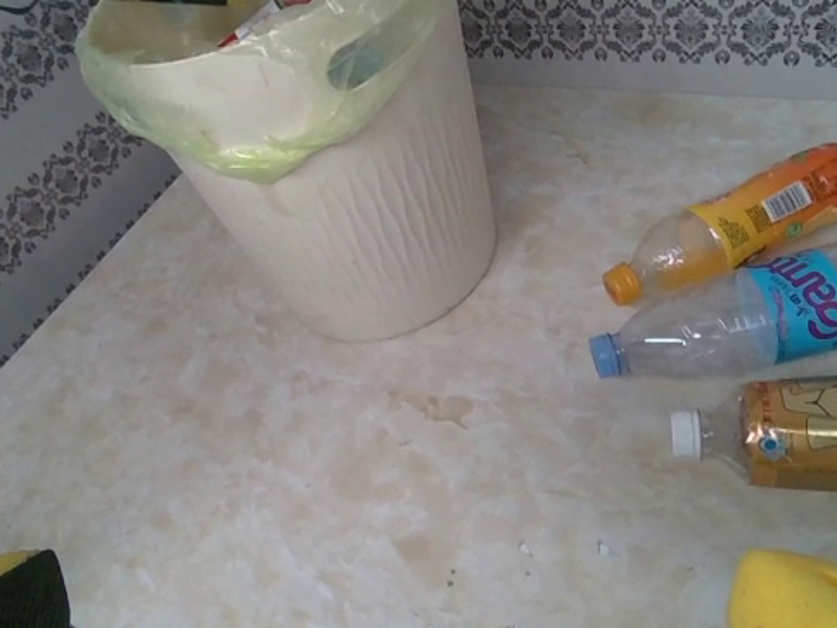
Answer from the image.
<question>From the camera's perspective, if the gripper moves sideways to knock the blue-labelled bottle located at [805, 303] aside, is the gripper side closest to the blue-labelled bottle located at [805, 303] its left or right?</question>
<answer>right</answer>
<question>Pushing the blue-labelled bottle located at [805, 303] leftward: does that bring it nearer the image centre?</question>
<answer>yes</answer>
